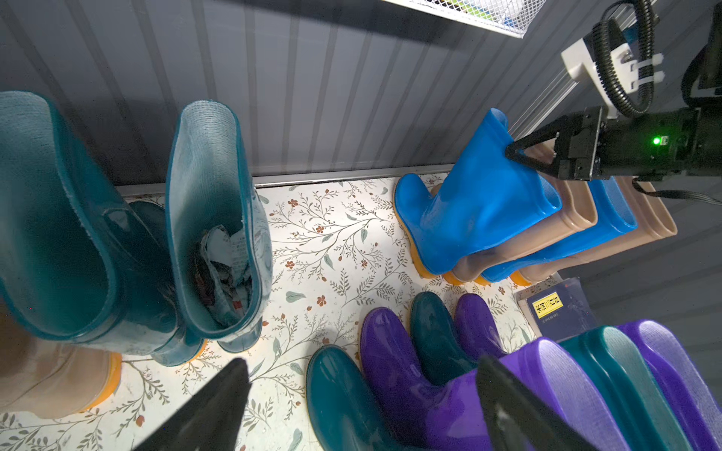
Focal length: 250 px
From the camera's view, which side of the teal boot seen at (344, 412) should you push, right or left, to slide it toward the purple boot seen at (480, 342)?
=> Left.
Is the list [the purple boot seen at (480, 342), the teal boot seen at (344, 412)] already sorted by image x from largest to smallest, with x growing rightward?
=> Yes.
